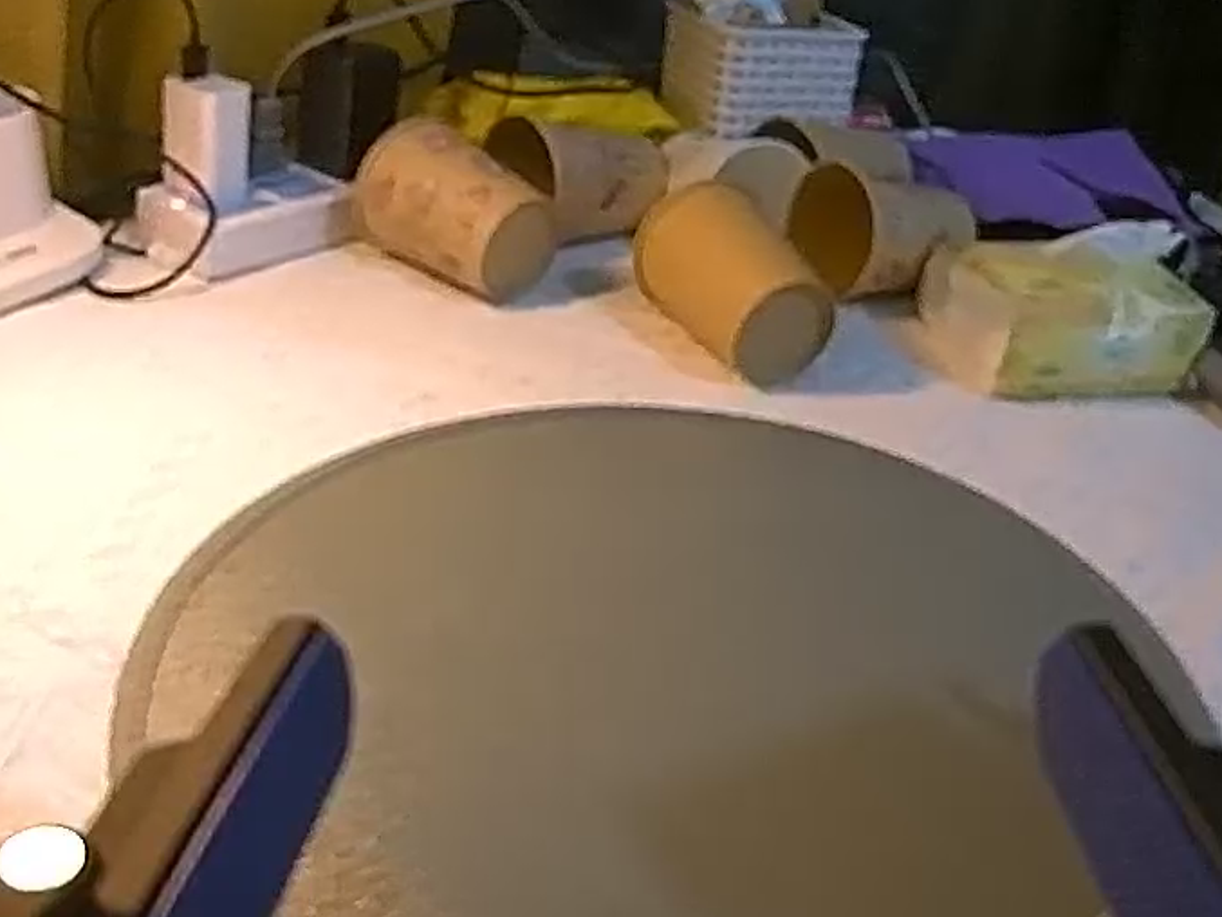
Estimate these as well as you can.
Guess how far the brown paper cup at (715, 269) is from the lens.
Somewhere near 46.2 cm.
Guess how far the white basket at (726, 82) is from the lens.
Somewhere near 62.1 cm.
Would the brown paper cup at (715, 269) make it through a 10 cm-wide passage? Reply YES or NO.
YES
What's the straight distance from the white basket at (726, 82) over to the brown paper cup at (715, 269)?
Estimated: 20.0 cm.
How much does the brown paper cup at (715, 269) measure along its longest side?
About 9.7 cm.
